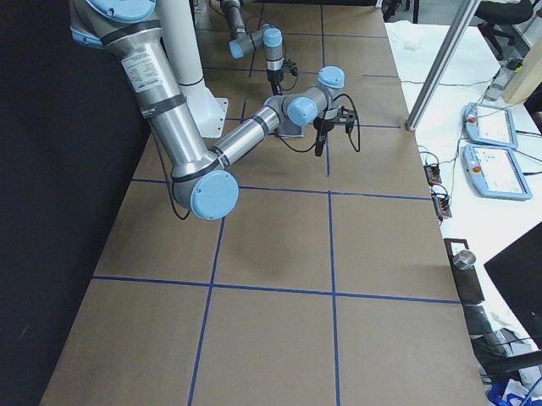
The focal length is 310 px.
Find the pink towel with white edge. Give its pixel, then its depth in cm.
(286, 128), 142.8 cm
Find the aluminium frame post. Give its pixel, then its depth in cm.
(415, 116), 137.8 cm
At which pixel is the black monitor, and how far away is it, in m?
(517, 268), 0.878 m
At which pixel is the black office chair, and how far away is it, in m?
(496, 19), 3.042 m
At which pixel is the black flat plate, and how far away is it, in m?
(468, 288), 1.054 m
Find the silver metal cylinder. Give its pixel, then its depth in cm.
(466, 259), 109.4 cm
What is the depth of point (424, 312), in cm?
97.4
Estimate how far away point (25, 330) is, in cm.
89.1
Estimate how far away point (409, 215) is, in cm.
117.7
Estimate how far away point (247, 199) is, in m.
1.217
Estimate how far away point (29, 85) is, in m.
0.793
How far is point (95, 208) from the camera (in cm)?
119.3
